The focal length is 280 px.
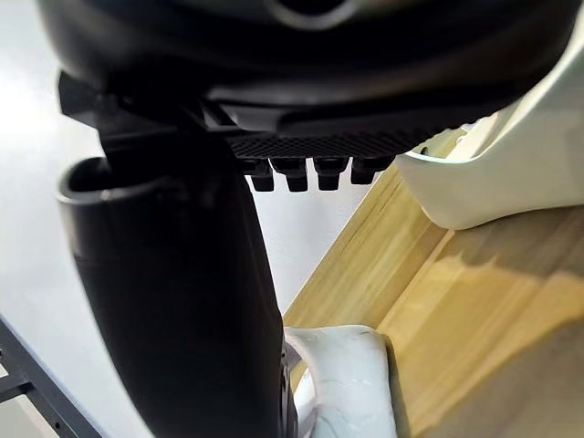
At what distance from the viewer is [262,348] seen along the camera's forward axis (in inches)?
2.39

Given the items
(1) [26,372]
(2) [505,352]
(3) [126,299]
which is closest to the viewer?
(3) [126,299]

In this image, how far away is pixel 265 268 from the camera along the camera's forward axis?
6.7cm

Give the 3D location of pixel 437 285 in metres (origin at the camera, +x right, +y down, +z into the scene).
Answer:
(0.089, 0.039, 0.173)

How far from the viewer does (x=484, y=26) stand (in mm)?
41

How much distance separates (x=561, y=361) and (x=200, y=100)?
4.41 inches

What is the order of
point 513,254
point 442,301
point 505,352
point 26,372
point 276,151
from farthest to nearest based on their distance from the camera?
point 26,372 → point 442,301 → point 513,254 → point 505,352 → point 276,151

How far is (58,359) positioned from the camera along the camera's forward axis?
15.59 inches

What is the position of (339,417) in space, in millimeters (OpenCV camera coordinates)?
(17, 78, 110)

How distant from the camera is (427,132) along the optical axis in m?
0.063

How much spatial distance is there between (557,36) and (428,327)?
0.474ft

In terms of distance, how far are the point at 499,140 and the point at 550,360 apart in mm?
71

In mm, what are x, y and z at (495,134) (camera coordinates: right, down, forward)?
(89, -40, 122)

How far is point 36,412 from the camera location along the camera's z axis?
15.04 inches

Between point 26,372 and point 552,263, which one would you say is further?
point 26,372

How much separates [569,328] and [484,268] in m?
0.061

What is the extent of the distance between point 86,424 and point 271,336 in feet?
1.546

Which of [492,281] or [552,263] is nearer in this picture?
[552,263]

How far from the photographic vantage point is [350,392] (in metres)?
0.116

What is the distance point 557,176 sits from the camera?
9.5cm

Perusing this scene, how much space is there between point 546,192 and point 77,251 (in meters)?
0.140

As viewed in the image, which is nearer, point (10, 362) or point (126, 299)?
point (126, 299)

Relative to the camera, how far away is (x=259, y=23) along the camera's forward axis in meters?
0.039
